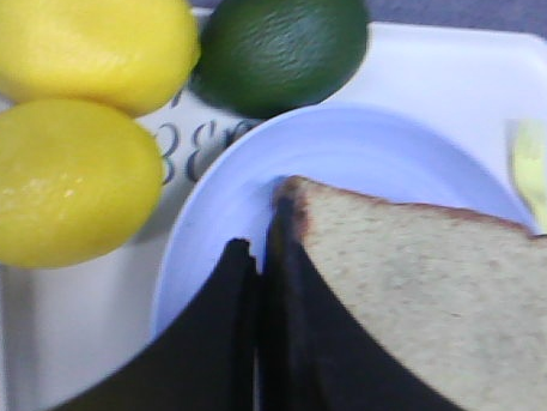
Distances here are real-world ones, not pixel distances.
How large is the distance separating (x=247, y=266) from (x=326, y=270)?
0.12m

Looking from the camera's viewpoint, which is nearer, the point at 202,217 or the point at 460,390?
the point at 460,390

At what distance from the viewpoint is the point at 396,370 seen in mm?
73

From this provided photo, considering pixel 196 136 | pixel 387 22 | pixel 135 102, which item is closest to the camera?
pixel 135 102

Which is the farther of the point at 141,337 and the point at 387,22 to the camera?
the point at 387,22

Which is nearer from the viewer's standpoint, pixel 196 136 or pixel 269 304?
pixel 269 304

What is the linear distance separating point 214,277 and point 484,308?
172 millimetres

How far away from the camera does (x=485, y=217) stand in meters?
0.25

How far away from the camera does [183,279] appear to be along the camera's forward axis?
0.24 metres

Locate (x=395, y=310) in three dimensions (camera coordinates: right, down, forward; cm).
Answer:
(4.6, 3.9, 22.8)

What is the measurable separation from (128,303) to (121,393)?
6.93 inches

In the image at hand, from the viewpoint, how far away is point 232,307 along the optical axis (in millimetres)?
90

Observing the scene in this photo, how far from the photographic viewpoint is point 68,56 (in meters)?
0.19

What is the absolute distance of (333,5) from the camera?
0.795 feet

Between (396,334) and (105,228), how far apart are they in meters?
0.11

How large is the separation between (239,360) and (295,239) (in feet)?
0.12

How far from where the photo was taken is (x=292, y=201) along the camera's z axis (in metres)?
0.24

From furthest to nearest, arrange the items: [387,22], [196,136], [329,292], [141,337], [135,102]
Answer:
[387,22] → [196,136] → [141,337] → [135,102] → [329,292]

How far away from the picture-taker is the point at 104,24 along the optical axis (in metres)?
0.20

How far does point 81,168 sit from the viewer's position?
0.590 feet

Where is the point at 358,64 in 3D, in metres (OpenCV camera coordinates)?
(0.038, -0.063, 0.258)

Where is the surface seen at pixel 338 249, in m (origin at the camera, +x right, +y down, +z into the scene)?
(0.025, 0.017, 0.227)

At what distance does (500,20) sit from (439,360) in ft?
0.93
